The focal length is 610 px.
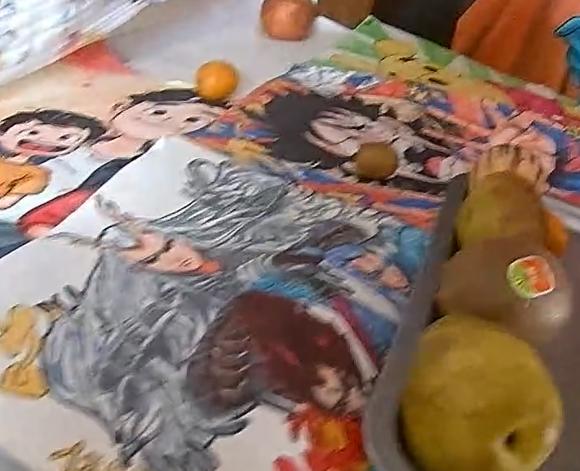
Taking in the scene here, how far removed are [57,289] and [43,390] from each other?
65 millimetres

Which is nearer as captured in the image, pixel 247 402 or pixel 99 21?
pixel 247 402

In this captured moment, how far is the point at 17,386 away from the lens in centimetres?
17.5

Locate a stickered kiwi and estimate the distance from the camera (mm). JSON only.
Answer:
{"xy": [505, 288], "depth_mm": 235}

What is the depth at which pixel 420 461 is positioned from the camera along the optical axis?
7.10 inches

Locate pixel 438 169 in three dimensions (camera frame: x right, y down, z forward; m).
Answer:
(0.108, -0.050, 0.433)

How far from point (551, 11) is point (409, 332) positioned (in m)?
0.826

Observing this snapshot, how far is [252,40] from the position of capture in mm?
664

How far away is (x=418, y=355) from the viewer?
7.73 inches

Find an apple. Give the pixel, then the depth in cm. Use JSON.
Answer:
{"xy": [288, 11], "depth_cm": 67.2}

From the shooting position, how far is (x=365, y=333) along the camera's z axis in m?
0.244

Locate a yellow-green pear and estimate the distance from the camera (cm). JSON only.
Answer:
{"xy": [480, 411], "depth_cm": 16.8}

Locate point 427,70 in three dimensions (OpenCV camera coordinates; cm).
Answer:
(15.9, -19.9, 68.7)

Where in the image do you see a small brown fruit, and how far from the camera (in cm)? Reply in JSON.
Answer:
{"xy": [375, 158], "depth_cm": 38.7}

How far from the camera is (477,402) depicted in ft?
0.556

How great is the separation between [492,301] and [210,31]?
52.7cm

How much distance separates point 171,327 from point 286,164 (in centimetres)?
18.2

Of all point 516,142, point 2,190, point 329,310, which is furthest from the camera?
point 516,142

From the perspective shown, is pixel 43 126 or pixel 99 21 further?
pixel 99 21

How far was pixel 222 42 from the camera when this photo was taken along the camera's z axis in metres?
0.639

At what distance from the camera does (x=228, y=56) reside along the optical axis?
1.952 ft
